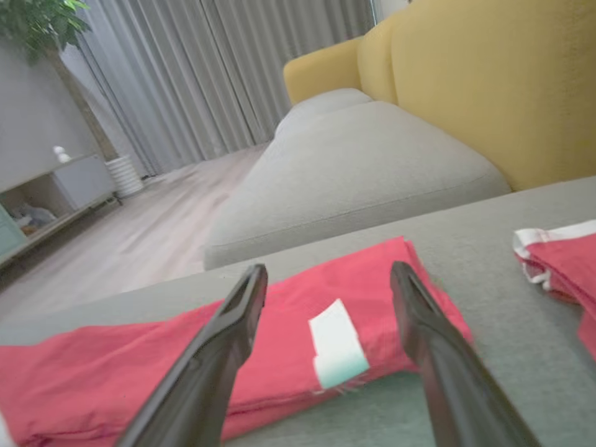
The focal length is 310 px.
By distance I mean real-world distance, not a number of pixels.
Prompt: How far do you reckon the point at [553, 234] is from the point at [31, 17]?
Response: 3.58 m

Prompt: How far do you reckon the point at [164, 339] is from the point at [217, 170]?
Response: 2.87 m

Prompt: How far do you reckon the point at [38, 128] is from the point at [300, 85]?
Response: 2.19 m

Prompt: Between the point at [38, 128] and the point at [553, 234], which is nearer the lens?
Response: The point at [553, 234]

